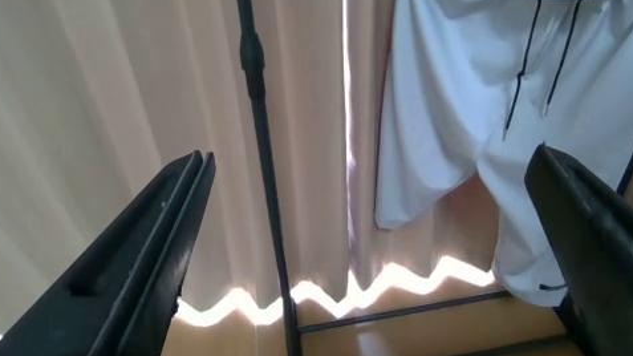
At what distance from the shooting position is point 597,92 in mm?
597

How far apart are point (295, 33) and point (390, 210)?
1.518 ft

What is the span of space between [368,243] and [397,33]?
0.549 metres

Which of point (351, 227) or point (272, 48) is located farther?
point (351, 227)

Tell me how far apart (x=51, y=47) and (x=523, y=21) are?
0.764 m

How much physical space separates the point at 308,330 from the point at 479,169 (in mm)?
654

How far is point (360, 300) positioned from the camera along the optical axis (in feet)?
3.999

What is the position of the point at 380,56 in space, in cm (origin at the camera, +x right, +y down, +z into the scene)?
(12.0, -22.9, 81.5)

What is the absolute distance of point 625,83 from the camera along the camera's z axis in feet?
1.850

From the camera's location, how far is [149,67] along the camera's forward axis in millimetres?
777

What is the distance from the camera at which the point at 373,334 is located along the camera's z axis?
115.1 centimetres

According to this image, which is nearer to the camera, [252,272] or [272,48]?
[272,48]

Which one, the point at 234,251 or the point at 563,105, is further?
the point at 234,251

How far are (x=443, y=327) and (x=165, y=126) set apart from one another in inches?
33.85

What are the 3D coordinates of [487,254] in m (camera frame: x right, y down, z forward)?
(0.473, 0.211, 1.176)

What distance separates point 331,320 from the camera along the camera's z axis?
1.172m

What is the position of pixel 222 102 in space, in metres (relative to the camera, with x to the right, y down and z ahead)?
(-0.179, -0.143, 0.839)

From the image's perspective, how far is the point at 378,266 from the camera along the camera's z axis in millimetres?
1201

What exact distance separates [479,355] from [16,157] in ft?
3.694

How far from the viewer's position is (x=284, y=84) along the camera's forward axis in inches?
33.01

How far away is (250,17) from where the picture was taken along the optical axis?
0.630 meters
